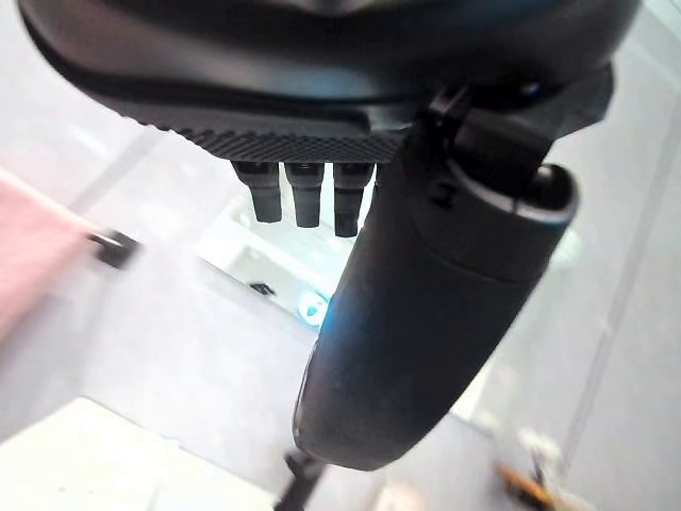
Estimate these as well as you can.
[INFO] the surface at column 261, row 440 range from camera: 22.4 in
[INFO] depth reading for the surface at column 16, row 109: 21.9 in
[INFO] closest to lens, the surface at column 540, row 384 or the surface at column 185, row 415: the surface at column 185, row 415
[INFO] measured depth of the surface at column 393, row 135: 2.5 in
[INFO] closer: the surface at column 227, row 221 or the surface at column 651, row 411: the surface at column 227, row 221
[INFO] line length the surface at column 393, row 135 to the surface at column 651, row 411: 44.7 in
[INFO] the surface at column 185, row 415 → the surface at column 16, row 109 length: 24.2 in
